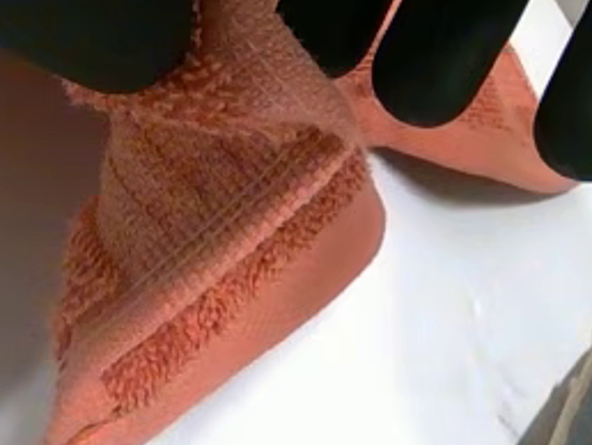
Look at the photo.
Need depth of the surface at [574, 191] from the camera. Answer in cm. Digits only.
43.6

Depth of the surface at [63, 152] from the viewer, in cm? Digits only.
18.5

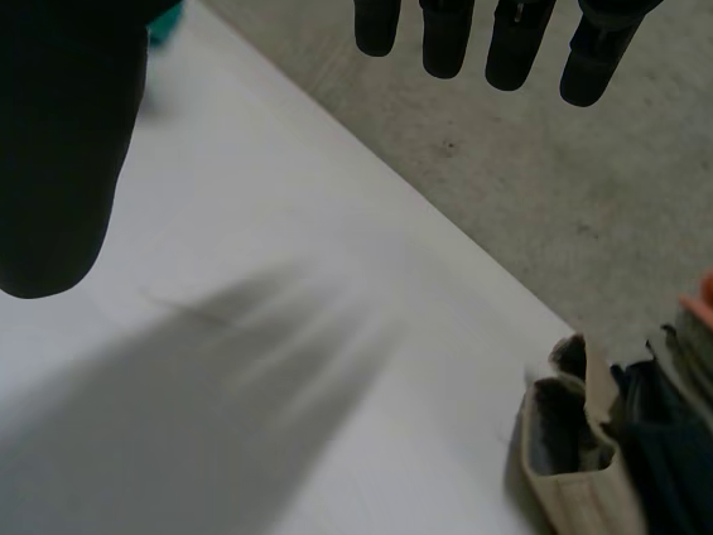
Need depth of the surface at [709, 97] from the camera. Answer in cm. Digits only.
55.5

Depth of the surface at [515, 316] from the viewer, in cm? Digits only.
54.3

